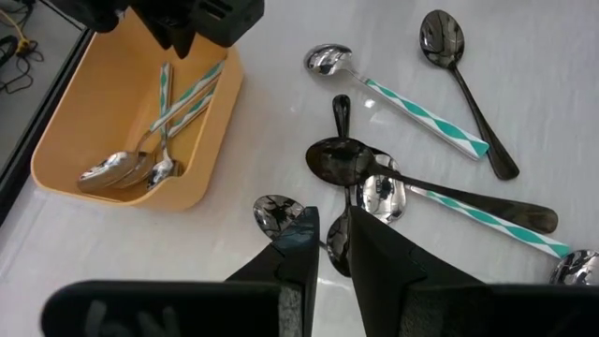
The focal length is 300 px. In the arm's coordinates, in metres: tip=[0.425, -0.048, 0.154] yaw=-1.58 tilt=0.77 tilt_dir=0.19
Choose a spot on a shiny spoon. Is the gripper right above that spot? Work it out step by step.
Shiny spoon: pixel (328, 59)
Spot straight below the gripper: (350, 268)
Error right in the image ≈ -0.010 m
Error up in the image ≈ 0.210 m
Image right, in the arm's axes = (cos(yaw), sin(yaw)) = (cos(-1.58), sin(-1.58)) = (-0.009, -1.000)
Image up, in the arm's axes = (-sin(yaw), cos(yaw)) = (1.000, -0.009)
Move = error right × image right + error up × image up = -0.010 × (-0.009, -1.000) + 0.210 × (1.000, -0.009) = (0.210, 0.008) m
Goal = tip + move = (0.425, -0.048) + (0.210, 0.008) = (0.635, -0.040) m
Distance to move = √(0.210² + 0.008²) = 0.210 m
Lined up (within 0.02 m)? 0.210 ≥ 0.02, so no
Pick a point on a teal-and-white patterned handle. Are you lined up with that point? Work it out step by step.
Teal-and-white patterned handle: pixel (473, 146)
Spot straight below the gripper: (350, 268)
Error right in the image ≈ 0.112 m
Error up in the image ≈ 0.097 m
Image right, in the arm's axes = (cos(yaw), sin(yaw)) = (cos(-1.58), sin(-1.58)) = (-0.009, -1.000)
Image up, in the arm's axes = (-sin(yaw), cos(yaw)) = (1.000, -0.009)
Move = error right × image right + error up × image up = 0.112 × (-0.009, -1.000) + 0.097 × (1.000, -0.009) = (0.096, -0.113) m
Goal = tip + move = (0.425, -0.048) + (0.096, -0.113) = (0.521, -0.161) m
Distance to move = √(0.096² + (-0.113)²) = 0.148 m
Lined up (within 0.02 m)? 0.148 ≥ 0.02, so no
